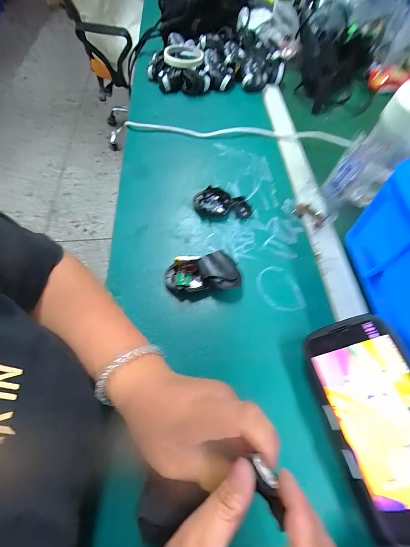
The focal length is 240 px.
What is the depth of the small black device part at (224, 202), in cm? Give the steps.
Opposite edges: (192, 205), (250, 205)
Physical span ≈ 9.4 cm
Apparent span = 250 - 192 = 58 px
Distance = focal length · physical span / apparent span = 240 · 9.4 / 58 = 38.9 cm
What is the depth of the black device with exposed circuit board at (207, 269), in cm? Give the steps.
Opposite edges: (164, 280), (240, 272)
Physical span ≈ 10.3 cm
Apparent span = √((240 - 164)² + (280 - 272)²) = 76 px
Distance = focal length · physical span / apparent span = 240 · 10.3 / 76 = 32.5 cm
